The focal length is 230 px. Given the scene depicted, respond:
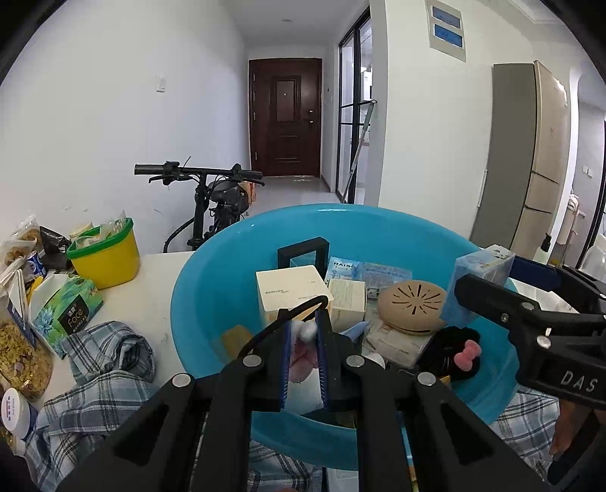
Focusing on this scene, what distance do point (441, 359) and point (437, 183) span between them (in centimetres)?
159.5

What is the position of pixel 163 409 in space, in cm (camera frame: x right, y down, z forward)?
(-4.4, 4.9, 5.2)

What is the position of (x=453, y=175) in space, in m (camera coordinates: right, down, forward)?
(1.088, -0.583, 1.341)

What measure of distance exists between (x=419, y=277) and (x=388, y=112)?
50.64 inches

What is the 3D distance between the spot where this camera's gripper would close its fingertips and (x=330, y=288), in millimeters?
120

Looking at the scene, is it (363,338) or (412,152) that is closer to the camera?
(363,338)

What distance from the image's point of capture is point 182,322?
0.141 metres

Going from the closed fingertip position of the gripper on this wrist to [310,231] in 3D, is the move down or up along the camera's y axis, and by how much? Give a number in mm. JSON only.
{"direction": "up", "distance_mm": 70}

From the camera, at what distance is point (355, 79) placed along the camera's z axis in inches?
69.41

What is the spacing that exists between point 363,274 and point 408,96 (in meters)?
1.419

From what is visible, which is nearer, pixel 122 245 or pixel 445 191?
pixel 122 245

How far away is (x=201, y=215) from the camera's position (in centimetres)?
76.5

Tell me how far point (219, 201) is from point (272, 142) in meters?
2.953

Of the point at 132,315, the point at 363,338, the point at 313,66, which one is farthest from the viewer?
the point at 313,66

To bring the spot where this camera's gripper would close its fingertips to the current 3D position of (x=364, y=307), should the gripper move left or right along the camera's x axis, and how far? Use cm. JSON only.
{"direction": "right", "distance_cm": 6.2}

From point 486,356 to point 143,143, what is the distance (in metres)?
1.259

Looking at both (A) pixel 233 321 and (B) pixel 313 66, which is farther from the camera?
(B) pixel 313 66

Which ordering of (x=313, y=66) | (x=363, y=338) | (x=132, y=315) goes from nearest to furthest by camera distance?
(x=363, y=338), (x=132, y=315), (x=313, y=66)

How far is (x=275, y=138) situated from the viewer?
353.3cm

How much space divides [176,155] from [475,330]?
1502mm

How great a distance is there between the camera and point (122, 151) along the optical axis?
651mm

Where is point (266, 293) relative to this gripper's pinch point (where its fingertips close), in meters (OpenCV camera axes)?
(-0.031, -0.002, 0.065)

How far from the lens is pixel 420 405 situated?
57mm

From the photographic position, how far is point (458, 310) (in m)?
0.117

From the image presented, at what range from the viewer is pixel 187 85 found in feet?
3.521

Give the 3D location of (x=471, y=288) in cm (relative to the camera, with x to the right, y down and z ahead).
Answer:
(9.2, 1.7, 10.1)

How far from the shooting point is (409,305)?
0.686 feet
